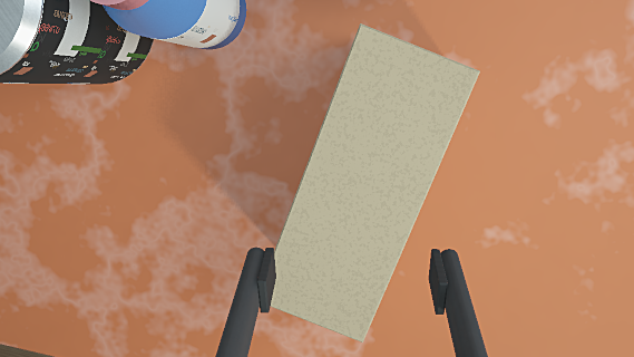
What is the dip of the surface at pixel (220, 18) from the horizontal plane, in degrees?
90 deg
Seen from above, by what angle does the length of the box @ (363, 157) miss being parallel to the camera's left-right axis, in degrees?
69 deg
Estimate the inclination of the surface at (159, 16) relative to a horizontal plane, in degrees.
66 deg
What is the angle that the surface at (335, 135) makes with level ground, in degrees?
0 deg
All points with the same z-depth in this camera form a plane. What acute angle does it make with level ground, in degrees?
12 deg
